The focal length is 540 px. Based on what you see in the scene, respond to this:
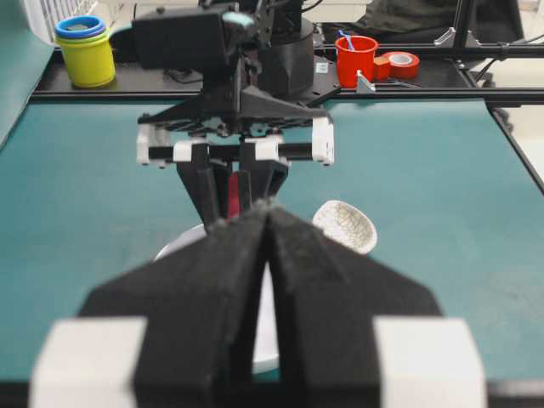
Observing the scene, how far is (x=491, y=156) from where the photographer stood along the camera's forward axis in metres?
0.668

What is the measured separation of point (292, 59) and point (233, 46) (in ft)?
1.417

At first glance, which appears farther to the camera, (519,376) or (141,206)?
(141,206)

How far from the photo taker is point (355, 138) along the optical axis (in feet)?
2.310

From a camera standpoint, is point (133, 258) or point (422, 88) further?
point (422, 88)

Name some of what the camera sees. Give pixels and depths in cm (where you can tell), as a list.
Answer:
- spoon [234, 194]: 37.5 cm
- red cup [356, 58]: 79.9 cm
- white bowl [174, 245]

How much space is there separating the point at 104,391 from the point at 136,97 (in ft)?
2.542

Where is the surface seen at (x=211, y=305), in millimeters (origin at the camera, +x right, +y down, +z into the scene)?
(-6, 12, 63)

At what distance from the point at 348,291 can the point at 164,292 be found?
0.074 ft

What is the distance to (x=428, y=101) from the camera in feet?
2.570

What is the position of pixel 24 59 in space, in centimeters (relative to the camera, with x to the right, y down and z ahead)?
(-35.2, -20.8, 79.6)

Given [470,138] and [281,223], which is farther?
[470,138]

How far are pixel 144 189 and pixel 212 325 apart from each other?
578 millimetres

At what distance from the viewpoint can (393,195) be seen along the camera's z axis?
2.002ft

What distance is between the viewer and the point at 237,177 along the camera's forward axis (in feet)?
1.232

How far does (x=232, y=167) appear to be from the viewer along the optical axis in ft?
1.320

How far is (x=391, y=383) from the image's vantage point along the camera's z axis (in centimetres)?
5.4

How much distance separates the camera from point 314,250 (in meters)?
0.081
